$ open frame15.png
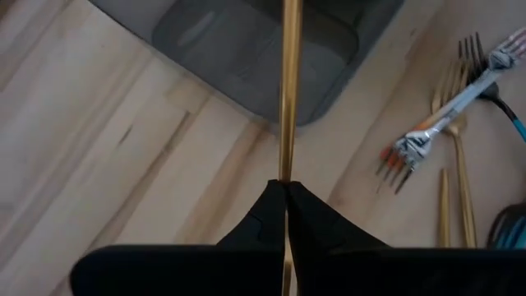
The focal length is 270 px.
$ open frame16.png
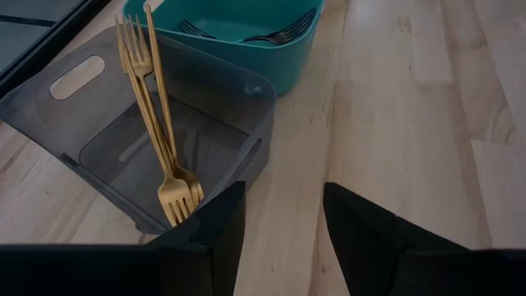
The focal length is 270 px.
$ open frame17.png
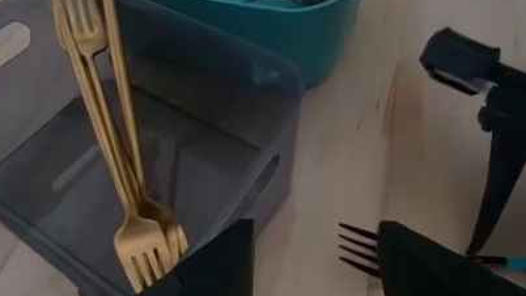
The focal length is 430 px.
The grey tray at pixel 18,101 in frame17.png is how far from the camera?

About 28.3 centimetres from the camera.

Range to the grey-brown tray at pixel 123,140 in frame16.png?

It's 27.4 centimetres away.

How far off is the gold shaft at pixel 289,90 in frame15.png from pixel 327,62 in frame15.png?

Roughly 15.9 centimetres.

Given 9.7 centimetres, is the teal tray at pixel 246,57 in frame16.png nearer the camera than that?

No.

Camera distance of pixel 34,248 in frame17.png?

The camera is 24.1 centimetres from pixel 34,248 in frame17.png.

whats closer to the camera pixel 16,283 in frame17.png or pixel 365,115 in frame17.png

pixel 16,283 in frame17.png

